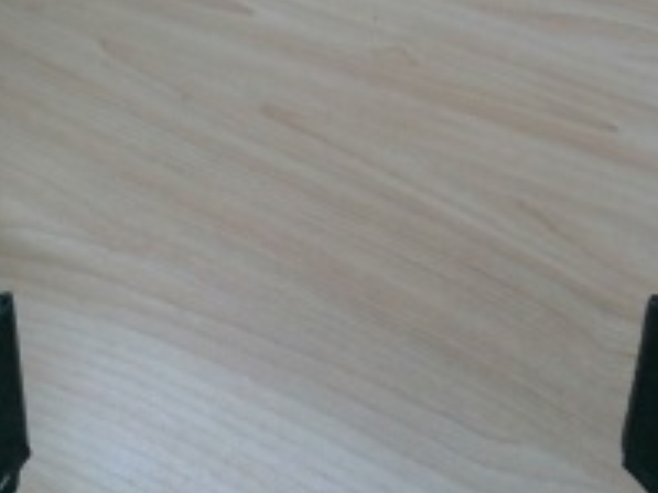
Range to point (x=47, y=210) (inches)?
11 in
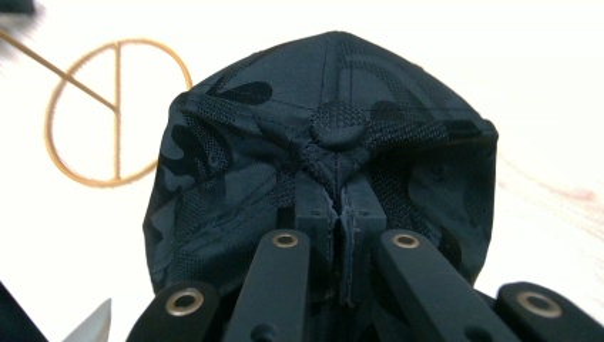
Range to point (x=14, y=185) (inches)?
12 in
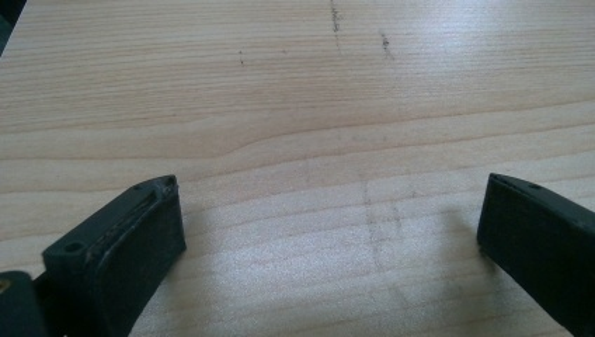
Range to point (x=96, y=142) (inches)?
6 in
